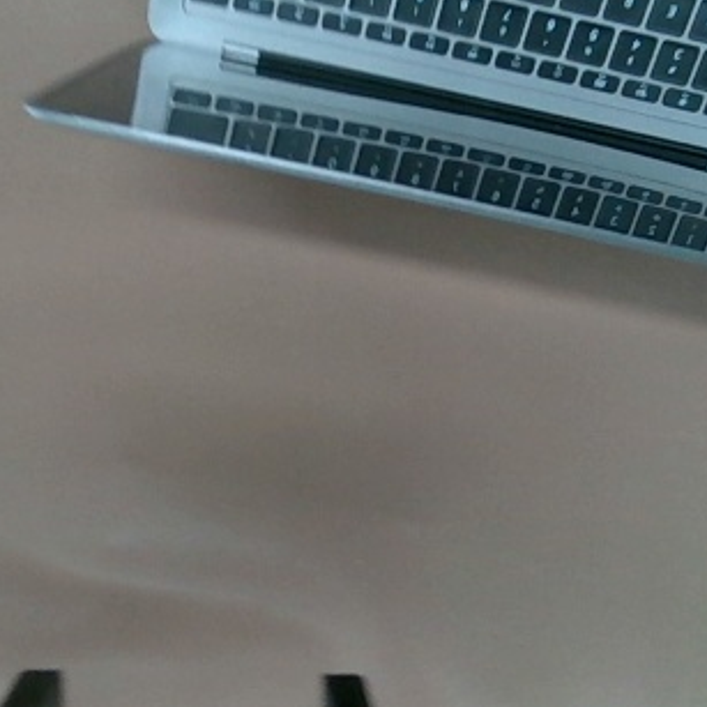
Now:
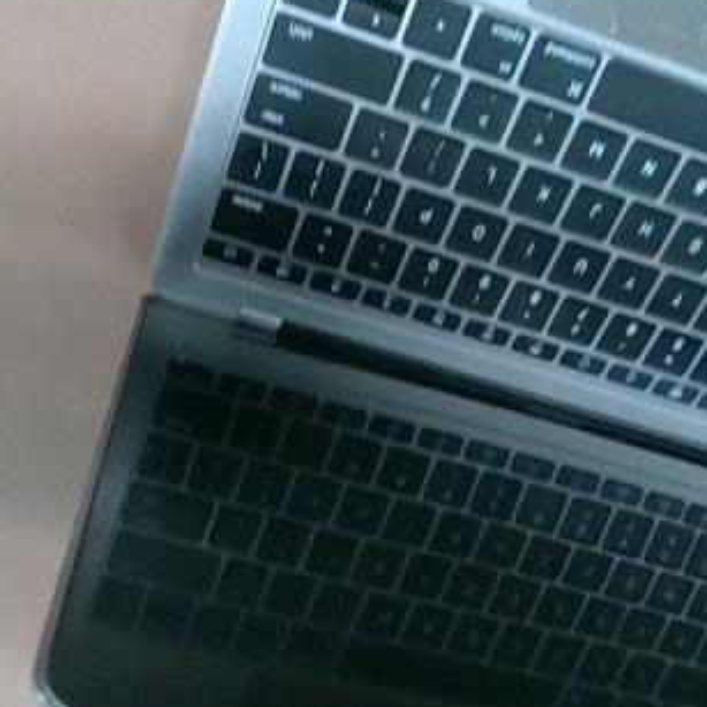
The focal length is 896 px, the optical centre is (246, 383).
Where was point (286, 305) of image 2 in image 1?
[261, 36]
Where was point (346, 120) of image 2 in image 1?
out of view
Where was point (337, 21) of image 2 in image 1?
out of view
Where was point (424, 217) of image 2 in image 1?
out of view
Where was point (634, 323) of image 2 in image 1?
[552, 19]
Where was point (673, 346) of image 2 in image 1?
[589, 37]
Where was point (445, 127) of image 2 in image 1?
out of view
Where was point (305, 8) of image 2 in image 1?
out of view
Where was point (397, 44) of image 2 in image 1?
out of view
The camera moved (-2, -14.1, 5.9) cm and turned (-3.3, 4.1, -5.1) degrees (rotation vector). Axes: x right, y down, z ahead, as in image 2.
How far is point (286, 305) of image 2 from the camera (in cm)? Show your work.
Match in image 1: (261, 36)
Lens distortion: small
With the camera's turn undone = (261, 36) rotated by (3.3, -4.1, 5.1) degrees = (230, -25)
Shift in y = -25 - 305 = -330 px
Pixels from centre = -25 - 383 = -408 px
Depth = (focal length * move down - pixels from centre * move ahead) / shift = (896 * (-14.1) - (-408) * 5.9) / (-330) = (-12633.6 - (-2407.2)) / (-330) = -10226.4 / (-330) = 31.0 cm
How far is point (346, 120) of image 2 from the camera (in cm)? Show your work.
Match in image 1: out of view, so can't triangulate
Depth by eye: about 27.7 cm
